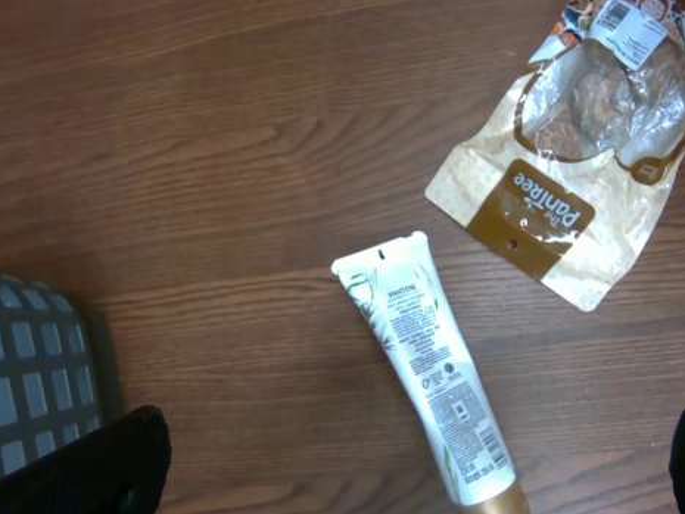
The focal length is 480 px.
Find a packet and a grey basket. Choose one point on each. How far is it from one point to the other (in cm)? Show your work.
Packet: pixel (553, 184), depth ≈ 35.5 cm
Grey basket: pixel (30, 395), depth ≈ 28.2 cm
Offset across the image ≈ 35.9 cm
Depth offset = 35.5 − 28.2 = 7.3 cm
Straight-line distance = √(offset across the image² + depth offset²) = √(35.9² + 7.3²) = 36.6 cm
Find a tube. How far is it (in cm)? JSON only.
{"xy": [389, 279], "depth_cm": 34.5}
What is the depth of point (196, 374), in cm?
38.2
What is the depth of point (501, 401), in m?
0.359
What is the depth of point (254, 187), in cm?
39.2
